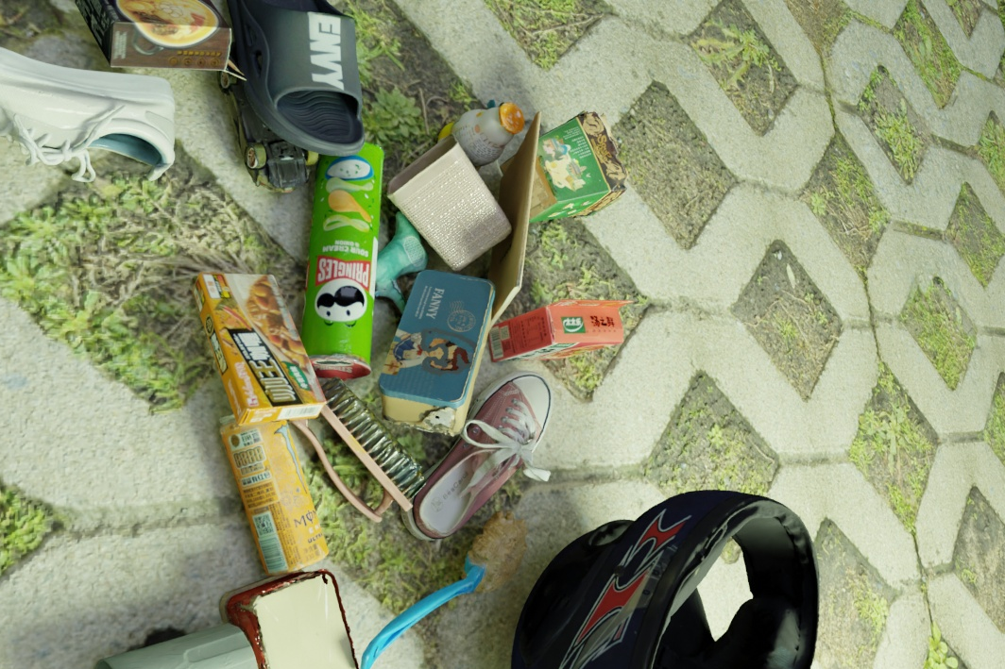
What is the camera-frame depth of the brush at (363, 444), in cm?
82.1
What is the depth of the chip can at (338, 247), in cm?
85.1
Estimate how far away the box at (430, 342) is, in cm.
86.8
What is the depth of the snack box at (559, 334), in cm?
96.7
